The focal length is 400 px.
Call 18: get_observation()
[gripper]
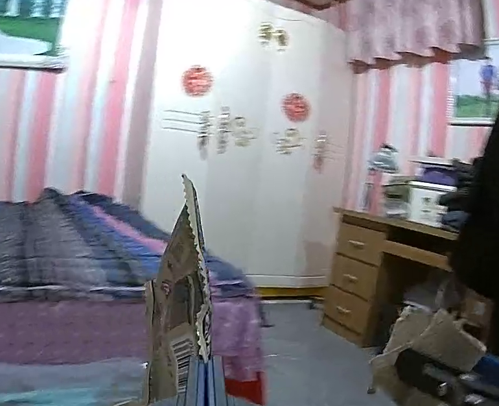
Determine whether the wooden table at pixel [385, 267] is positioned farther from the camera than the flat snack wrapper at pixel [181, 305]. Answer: Yes.
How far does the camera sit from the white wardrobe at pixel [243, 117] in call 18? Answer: 2.64 metres.
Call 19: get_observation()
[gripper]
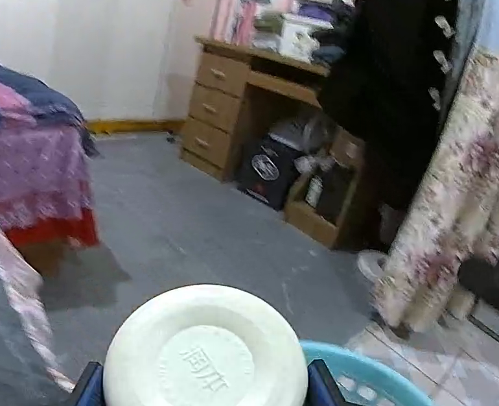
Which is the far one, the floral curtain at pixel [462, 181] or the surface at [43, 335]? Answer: The floral curtain at pixel [462, 181].
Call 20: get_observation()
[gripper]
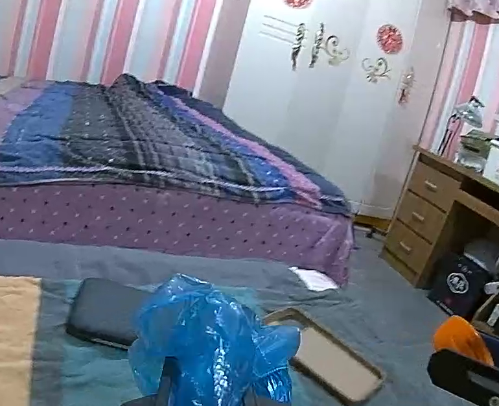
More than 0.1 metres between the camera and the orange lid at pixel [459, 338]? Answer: Yes.
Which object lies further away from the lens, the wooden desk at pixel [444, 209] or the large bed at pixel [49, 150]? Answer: The wooden desk.
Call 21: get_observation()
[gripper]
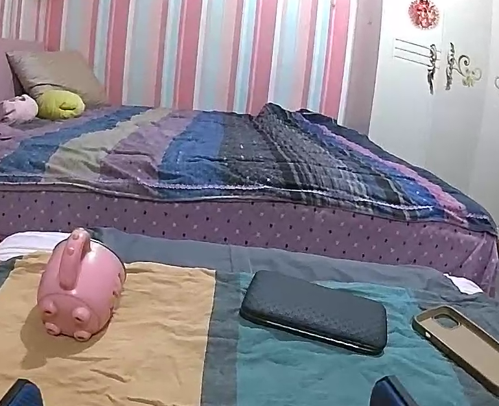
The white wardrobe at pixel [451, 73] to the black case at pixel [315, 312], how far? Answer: 2.39 metres.
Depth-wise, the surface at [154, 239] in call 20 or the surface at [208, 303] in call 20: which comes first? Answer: The surface at [208, 303] in call 20.
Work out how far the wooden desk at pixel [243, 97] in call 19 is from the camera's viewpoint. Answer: 2.00 metres.
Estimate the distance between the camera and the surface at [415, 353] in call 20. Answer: 1.46 metres.
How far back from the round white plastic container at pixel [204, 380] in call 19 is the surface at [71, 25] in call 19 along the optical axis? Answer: 1.92 metres.
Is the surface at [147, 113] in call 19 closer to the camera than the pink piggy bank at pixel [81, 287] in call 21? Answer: No.
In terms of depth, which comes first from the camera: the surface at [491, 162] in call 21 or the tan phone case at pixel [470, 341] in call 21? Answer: The tan phone case at pixel [470, 341] in call 21.
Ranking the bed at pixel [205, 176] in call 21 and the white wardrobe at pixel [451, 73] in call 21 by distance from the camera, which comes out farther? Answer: The white wardrobe.
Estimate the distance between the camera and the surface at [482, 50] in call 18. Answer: 2.13 metres.
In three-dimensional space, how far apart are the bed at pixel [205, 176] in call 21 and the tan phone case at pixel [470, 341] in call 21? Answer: 0.74 metres.
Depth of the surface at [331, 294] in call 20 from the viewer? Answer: 0.54 metres.
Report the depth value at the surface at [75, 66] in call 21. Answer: 2.55 metres.
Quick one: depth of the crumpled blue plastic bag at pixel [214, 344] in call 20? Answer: 0.11 metres.
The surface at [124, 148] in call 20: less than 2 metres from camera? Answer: Yes.
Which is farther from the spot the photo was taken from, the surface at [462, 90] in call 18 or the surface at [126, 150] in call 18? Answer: The surface at [126, 150] in call 18.
